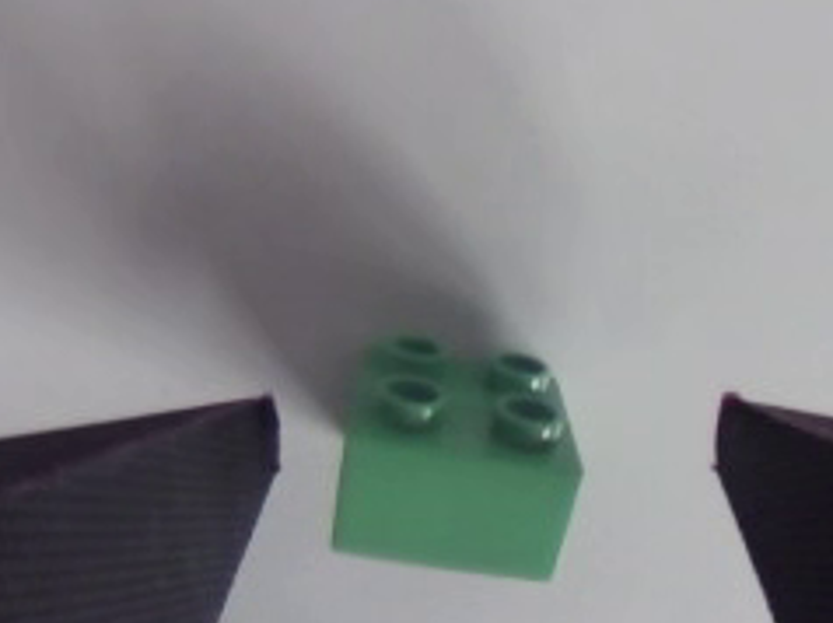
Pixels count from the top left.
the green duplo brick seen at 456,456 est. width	3.0 centimetres
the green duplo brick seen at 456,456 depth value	9.8 centimetres
